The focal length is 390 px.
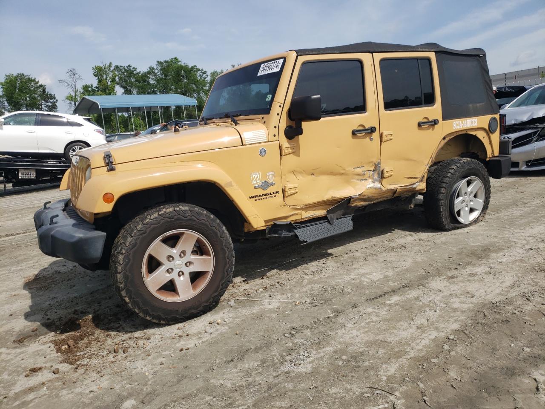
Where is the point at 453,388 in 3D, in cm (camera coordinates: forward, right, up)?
(217, 100, -101)

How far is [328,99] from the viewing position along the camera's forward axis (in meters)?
3.84

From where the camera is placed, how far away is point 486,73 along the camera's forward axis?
5.08 meters

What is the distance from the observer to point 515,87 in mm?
13125

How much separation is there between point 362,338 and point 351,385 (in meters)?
0.52

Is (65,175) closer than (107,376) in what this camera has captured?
No

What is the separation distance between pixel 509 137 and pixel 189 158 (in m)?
7.42

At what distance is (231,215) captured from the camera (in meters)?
3.63

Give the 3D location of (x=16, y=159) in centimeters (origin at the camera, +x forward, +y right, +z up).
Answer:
(1072, -696, 121)

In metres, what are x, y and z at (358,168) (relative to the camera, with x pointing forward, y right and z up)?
(4.05, 0.88, 0.37)

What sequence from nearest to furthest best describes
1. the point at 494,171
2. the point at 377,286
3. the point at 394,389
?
the point at 394,389 < the point at 377,286 < the point at 494,171

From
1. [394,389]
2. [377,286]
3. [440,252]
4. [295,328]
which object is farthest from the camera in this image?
[440,252]

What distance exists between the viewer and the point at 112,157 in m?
2.95

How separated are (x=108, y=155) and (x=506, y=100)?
13680 millimetres

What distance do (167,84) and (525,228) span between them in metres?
73.7

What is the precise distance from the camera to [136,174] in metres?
2.88

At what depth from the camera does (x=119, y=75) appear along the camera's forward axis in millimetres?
75250

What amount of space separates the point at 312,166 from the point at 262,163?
0.54m

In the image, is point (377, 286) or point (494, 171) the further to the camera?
point (494, 171)

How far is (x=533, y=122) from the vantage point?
7.97 meters

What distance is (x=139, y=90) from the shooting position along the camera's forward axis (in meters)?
75.8

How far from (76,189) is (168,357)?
1.71 m

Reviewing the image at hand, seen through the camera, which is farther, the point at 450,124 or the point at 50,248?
the point at 450,124
